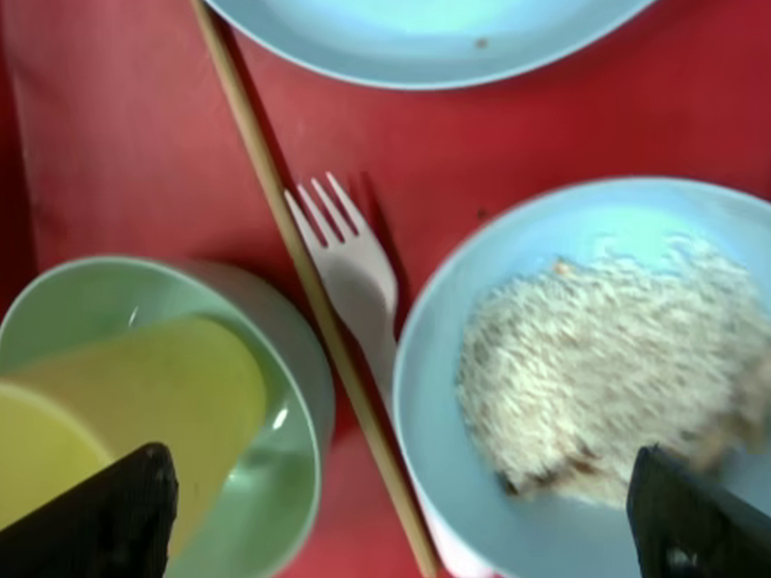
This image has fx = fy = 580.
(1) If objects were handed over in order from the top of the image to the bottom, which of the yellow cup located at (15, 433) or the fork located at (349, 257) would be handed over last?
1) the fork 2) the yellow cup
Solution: 2) the yellow cup
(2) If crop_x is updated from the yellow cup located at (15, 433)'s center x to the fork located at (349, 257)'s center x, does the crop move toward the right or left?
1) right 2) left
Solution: 1) right
